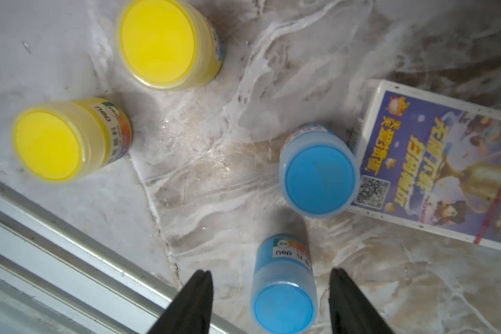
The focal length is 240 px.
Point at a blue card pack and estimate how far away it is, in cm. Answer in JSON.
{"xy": [458, 166], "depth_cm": 11.0}
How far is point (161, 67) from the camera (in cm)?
9.1
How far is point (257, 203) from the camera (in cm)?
14.0
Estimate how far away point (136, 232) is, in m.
0.148
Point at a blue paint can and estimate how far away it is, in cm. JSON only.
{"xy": [283, 306], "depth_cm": 11.6}
